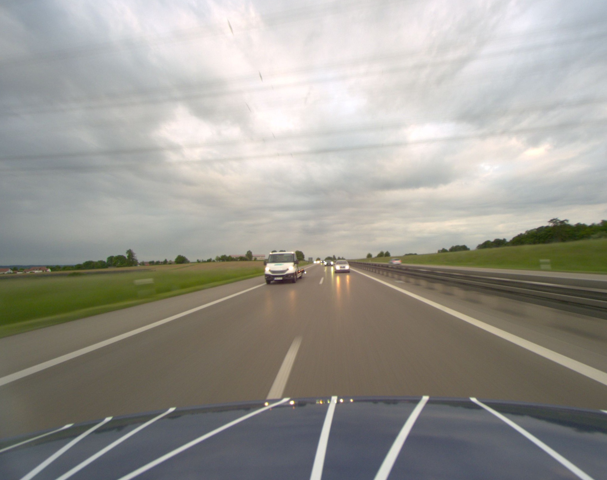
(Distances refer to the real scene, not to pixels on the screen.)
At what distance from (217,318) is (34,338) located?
410 centimetres

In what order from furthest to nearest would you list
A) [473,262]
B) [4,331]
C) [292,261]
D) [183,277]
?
[473,262]
[183,277]
[292,261]
[4,331]

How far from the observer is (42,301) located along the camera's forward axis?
11.0 m

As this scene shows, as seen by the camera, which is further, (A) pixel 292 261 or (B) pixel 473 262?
(B) pixel 473 262

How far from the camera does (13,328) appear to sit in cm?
905

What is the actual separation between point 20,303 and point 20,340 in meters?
4.43

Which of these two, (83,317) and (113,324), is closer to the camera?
(113,324)

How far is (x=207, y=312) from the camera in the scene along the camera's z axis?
9493 millimetres

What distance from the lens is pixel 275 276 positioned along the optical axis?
1796cm

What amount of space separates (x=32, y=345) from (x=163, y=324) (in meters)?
2.50

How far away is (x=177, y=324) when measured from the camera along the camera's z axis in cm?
779

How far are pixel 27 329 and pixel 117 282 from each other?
902 centimetres

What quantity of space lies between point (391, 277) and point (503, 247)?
35.4 m

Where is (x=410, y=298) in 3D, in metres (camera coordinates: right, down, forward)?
(4.26, 2.30, 10.09)

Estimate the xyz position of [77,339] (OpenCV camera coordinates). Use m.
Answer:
(-5.26, 2.38, 6.90)

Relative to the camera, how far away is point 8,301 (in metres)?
10.5

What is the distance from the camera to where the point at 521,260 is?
104ft

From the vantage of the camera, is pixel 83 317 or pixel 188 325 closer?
pixel 188 325

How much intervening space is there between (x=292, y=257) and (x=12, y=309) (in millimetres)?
13254

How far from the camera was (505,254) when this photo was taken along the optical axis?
122 feet

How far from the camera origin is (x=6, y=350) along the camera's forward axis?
6399 mm

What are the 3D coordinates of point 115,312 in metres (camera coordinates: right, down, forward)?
(-6.65, 2.66, 10.46)

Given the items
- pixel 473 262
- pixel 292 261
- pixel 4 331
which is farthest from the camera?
pixel 473 262
